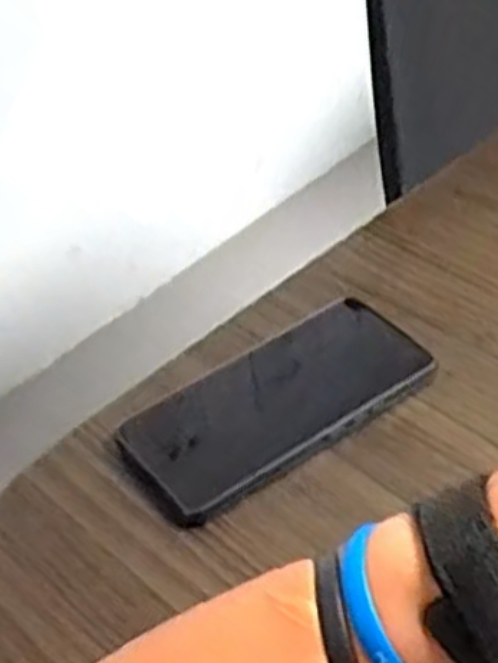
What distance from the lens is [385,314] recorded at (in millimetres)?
554

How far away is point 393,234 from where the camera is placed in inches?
23.80

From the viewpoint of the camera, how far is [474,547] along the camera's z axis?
26.3 centimetres

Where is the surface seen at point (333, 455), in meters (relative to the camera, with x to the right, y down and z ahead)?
(0.043, 0.064, 0.487)

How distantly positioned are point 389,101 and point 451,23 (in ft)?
0.275

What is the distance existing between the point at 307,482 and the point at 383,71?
359mm

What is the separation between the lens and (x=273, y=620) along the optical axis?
10.93 inches

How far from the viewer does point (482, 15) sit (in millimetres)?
777

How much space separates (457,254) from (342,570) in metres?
0.346

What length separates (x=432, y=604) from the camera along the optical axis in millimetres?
270

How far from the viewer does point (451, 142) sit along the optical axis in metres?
0.782

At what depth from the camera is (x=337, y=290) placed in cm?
57.3

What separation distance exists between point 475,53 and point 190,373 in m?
0.414

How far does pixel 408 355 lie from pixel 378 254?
86 mm

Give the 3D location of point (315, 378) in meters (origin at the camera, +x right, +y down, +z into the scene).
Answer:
(0.036, 0.026, 0.521)

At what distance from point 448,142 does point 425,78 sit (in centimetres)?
6.3

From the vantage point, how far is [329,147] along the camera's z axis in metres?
2.085

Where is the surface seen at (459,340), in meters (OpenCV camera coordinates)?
(0.120, 0.006, 0.544)
